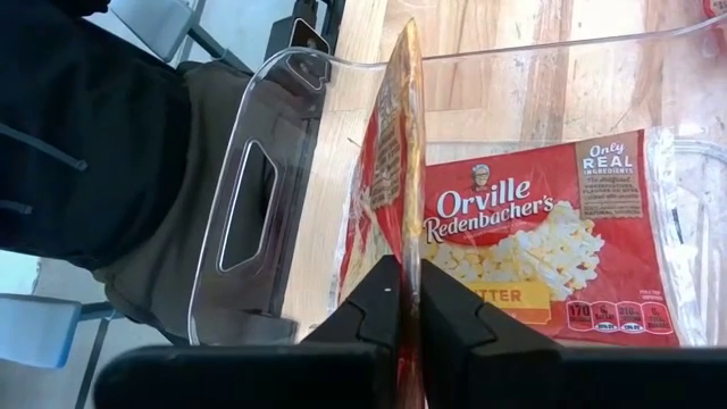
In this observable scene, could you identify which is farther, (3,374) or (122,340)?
(3,374)

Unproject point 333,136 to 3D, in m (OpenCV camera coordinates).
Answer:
(-0.027, -0.058, 0.303)

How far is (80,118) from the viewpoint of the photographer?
47.4cm

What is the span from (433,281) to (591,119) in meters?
0.19

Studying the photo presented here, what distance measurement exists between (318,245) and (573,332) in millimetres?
181

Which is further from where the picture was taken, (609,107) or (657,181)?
(609,107)

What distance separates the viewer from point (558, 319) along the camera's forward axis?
0.592 ft

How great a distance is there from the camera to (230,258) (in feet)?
0.67

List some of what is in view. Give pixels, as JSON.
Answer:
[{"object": "red popcorn packet", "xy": [404, 159]}]

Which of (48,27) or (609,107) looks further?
(48,27)

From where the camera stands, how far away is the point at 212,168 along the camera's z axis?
1.853 feet

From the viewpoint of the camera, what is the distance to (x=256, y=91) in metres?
0.21

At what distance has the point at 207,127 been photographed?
583 mm

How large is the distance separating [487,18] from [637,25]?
3.58 inches

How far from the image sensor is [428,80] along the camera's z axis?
0.27m

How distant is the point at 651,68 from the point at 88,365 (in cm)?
208.2

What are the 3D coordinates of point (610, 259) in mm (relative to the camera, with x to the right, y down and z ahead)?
(119, 25, 177)

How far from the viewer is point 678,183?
0.619 ft
